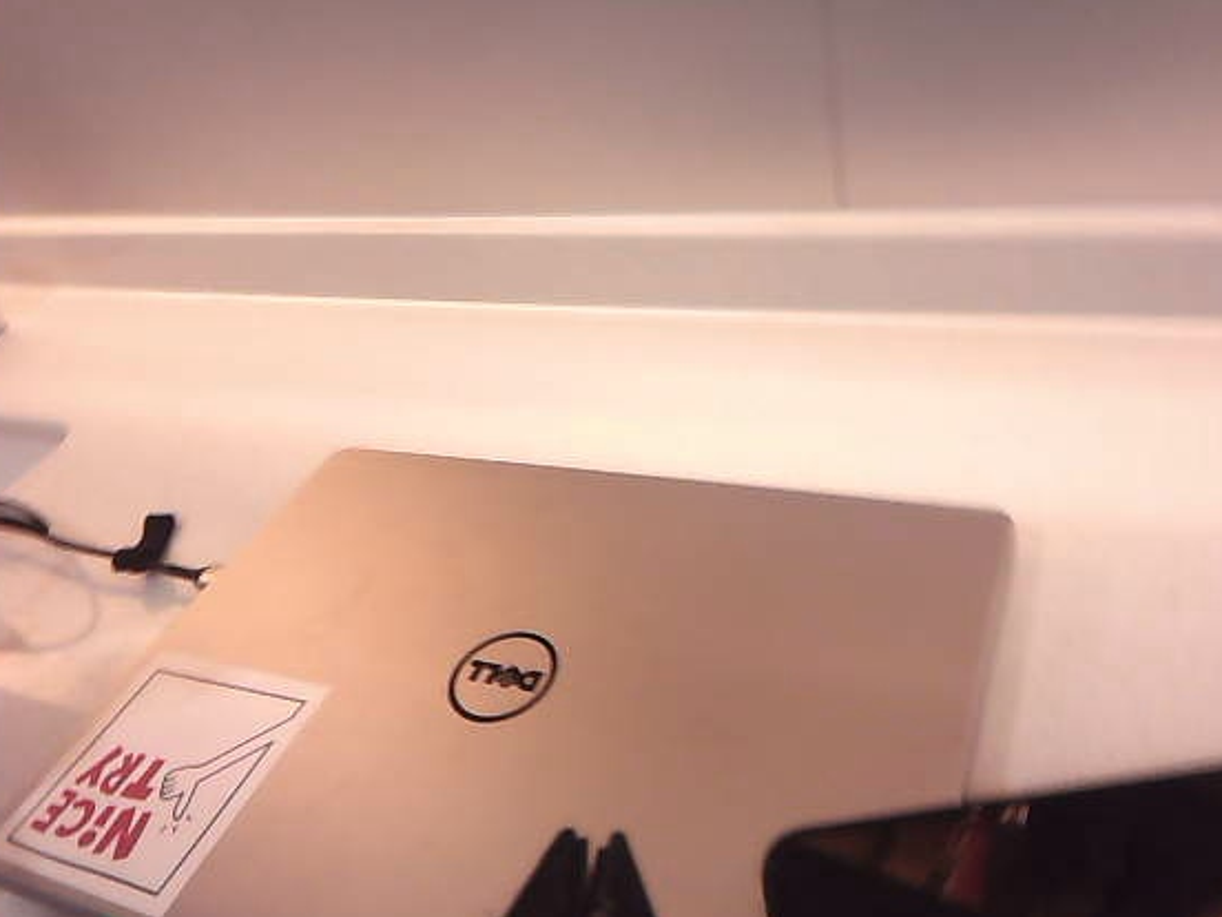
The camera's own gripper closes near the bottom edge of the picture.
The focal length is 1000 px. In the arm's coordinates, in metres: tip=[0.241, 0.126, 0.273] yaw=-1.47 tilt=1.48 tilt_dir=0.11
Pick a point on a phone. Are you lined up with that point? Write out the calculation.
Phone: pixel (1088, 898)
Where the gripper would land if lowered straight down: below the picture
Error right in the picture ≈ 0.084 m
Error up in the picture ≈ 0.099 m
Picture right, in the arm's axes = (cos(yaw), sin(yaw)) = (cos(-1.47), sin(-1.47)) = (0.101, -0.995)
Picture up, in the arm's axes = (-sin(yaw), cos(yaw)) = (0.995, 0.101)
Move = error right × picture right + error up × picture up = 0.084 × (0.101, -0.995) + 0.099 × (0.995, 0.101) = (0.107, -0.074) m
New position = tip + move = (0.241, 0.126) + (0.107, -0.074) = (0.348, 0.052) m
Distance to move = √(0.107² + (-0.074)²) = 0.130 m
Lined up (within 0.02 m)? 0.130 ≥ 0.02, so no
